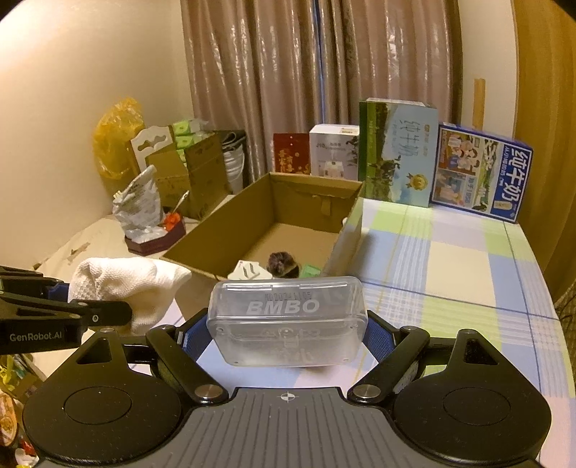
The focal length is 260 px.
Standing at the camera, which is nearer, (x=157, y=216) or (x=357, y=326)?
(x=357, y=326)

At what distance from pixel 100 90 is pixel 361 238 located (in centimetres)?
169.7

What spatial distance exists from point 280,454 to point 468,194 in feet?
2.52

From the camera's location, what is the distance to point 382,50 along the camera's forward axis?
3.635 feet

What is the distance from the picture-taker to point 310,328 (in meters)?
0.11

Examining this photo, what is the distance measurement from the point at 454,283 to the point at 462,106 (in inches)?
47.91

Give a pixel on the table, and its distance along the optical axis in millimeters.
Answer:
[450, 266], 460 millimeters

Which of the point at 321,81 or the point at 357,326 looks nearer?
the point at 357,326

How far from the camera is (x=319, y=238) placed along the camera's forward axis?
0.57 m

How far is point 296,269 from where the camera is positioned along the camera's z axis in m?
0.47

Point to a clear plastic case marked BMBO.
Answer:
(288, 320)

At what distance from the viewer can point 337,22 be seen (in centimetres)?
107.9

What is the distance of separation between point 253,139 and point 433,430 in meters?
1.82

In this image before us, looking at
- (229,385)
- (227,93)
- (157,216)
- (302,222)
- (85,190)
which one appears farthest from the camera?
(227,93)

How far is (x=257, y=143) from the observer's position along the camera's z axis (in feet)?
5.56

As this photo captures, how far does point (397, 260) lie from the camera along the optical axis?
0.49 meters

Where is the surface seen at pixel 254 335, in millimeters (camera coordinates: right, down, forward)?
(-15, 38, 113)

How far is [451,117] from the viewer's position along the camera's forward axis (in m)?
1.18

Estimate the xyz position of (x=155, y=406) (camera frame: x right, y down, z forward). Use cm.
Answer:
(-2.9, 3.5, 4.7)
